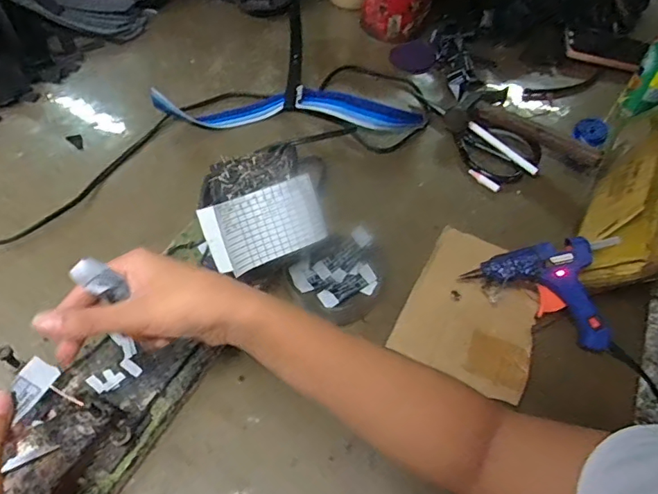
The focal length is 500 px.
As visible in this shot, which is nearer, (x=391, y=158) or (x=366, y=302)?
(x=366, y=302)

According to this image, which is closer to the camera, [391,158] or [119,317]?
[119,317]

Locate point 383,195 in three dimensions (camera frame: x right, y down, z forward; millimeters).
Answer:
(66, -63, 605)

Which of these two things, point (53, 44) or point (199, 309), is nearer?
point (199, 309)

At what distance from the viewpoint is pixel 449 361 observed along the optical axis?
0.466 metres

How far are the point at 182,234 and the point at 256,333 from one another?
0.734ft

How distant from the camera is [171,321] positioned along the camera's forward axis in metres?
0.313

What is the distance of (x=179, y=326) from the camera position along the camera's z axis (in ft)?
1.034

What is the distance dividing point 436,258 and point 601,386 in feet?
0.658

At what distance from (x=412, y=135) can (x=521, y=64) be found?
35.2cm

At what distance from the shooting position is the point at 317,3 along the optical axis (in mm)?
829

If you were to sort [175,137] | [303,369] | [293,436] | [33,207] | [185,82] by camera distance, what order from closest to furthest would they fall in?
1. [303,369]
2. [293,436]
3. [33,207]
4. [175,137]
5. [185,82]

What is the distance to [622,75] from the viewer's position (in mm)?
740

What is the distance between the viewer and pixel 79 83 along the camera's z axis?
0.686m

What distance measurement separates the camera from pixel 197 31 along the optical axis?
2.536 feet

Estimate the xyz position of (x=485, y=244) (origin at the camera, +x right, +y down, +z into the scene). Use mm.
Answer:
(171, -3, 545)

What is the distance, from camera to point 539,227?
1.882 feet

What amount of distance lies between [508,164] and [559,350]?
242mm

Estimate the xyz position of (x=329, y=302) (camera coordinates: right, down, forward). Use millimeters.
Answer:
(1, 55, 488)

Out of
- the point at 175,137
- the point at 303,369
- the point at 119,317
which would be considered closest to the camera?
the point at 119,317

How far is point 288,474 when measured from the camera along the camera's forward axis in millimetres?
402

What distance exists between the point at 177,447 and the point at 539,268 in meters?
0.363

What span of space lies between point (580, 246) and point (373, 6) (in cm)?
49.8
